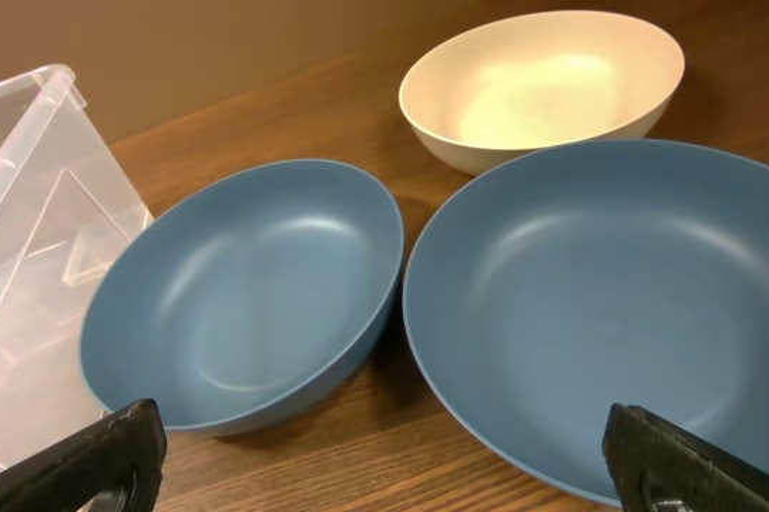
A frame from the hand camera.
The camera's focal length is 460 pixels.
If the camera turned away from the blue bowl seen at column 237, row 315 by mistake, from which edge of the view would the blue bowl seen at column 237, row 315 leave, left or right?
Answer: left
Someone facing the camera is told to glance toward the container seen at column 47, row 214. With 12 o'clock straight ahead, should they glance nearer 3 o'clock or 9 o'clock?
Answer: 3 o'clock
